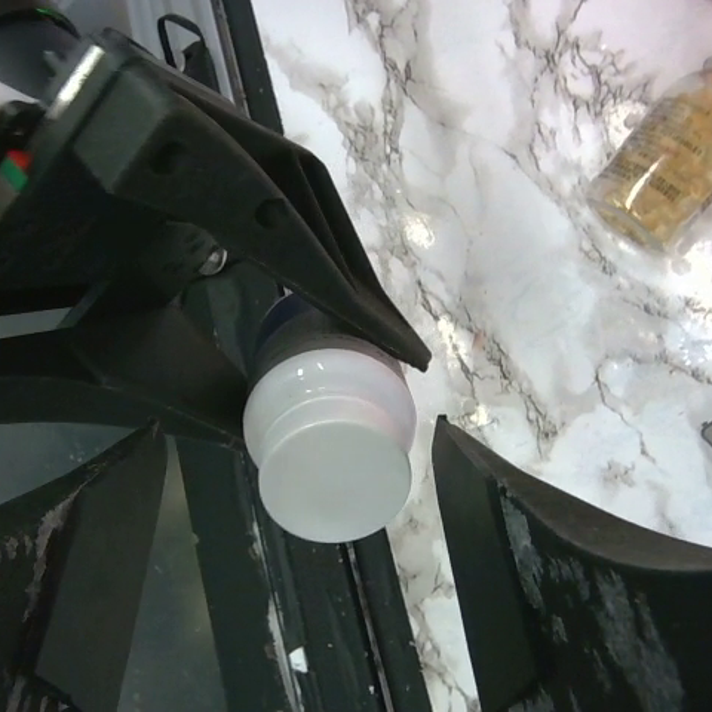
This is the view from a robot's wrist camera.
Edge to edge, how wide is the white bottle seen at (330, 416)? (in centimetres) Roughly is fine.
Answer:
5 cm.
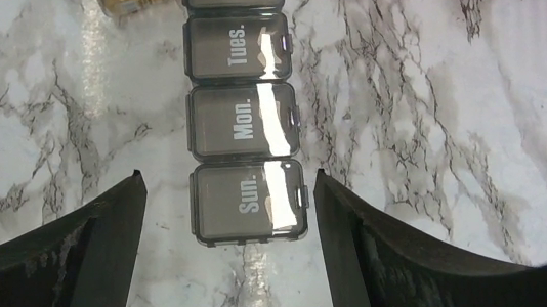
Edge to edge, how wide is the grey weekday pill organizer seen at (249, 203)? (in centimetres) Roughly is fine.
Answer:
3 cm.
